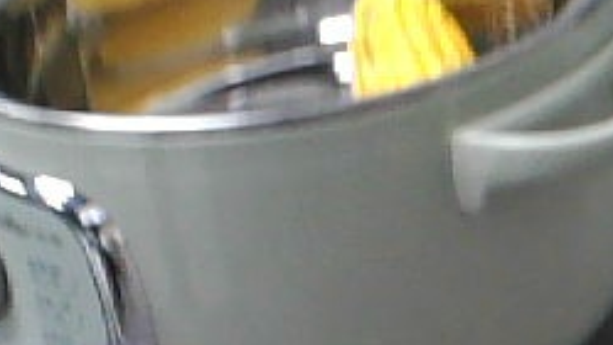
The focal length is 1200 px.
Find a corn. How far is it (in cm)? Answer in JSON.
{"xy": [409, 43], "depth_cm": 43.6}
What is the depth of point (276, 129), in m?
0.307
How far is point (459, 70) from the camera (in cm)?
31.7
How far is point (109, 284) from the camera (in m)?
0.334
